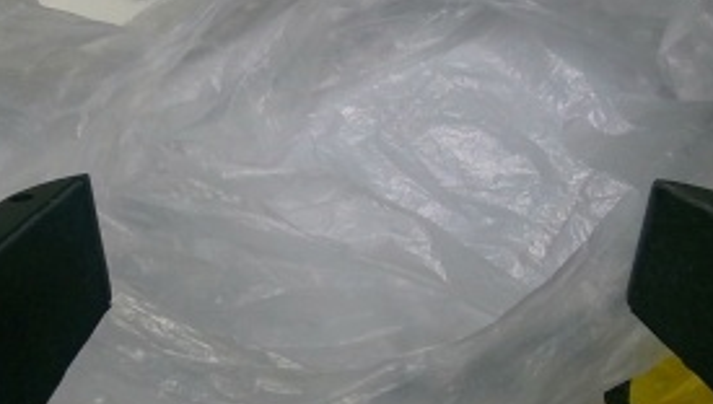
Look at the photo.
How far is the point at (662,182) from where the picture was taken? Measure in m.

~0.09 meters

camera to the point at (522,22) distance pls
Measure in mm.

~289 millimeters

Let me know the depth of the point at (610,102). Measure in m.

~0.26 meters

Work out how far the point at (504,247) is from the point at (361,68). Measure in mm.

~115 millimeters

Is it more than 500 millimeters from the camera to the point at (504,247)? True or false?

false

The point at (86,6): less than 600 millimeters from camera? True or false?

true

